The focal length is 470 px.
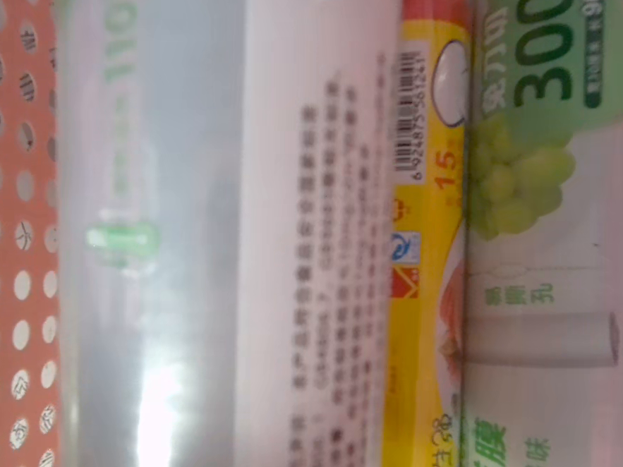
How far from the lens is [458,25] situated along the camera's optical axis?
0.160 meters

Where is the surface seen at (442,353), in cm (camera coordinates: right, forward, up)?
(3.7, 15.0, -3.4)

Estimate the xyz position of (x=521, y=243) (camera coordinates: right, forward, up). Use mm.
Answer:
(57, 149, -4)

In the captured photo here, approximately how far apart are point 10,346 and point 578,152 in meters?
0.169

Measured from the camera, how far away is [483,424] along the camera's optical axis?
15.1cm

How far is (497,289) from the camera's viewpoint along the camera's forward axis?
0.496 ft

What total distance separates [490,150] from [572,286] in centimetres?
4.2

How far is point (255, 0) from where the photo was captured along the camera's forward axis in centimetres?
5.5

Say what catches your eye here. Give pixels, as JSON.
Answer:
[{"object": "silvery-white roll", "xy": [212, 226]}]

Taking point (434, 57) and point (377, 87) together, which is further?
point (434, 57)

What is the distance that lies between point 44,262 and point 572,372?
0.528 ft

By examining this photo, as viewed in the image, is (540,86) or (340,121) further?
(540,86)

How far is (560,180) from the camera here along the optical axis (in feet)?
0.477

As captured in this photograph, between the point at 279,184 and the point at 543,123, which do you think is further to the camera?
the point at 543,123

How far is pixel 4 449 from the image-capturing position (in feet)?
0.411

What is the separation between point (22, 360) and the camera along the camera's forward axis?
135 millimetres

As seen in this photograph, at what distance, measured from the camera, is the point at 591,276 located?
0.467 feet

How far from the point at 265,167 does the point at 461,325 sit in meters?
0.116
